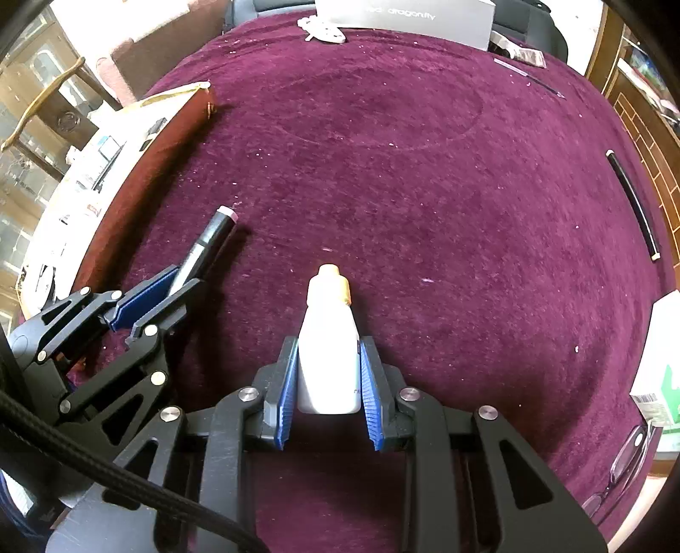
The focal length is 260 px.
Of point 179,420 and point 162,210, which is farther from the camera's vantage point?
point 162,210

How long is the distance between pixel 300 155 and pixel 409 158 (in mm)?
84

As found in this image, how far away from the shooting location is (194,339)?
0.15 m

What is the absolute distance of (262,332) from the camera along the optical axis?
146 mm

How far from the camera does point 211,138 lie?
21.8 cm

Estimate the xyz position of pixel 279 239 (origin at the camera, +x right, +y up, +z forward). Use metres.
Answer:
(-0.030, 0.026, 0.165)

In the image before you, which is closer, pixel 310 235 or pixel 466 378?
pixel 466 378

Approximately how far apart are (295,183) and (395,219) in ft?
0.25

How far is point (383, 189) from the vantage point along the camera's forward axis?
6.58 inches

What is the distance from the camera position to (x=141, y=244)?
0.602 ft

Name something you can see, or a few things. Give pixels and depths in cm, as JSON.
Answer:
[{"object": "white bottle", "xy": [327, 353], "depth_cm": 10.4}]

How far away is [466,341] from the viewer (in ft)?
0.42

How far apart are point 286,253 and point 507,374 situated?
153mm

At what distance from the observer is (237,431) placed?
6.1cm

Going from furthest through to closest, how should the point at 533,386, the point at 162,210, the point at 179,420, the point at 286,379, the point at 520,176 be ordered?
the point at 162,210
the point at 520,176
the point at 533,386
the point at 286,379
the point at 179,420

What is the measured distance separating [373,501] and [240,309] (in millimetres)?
139

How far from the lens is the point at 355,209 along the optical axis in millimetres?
164

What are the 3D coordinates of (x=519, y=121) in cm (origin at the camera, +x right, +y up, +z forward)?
(20.0, 16.5, 17.9)
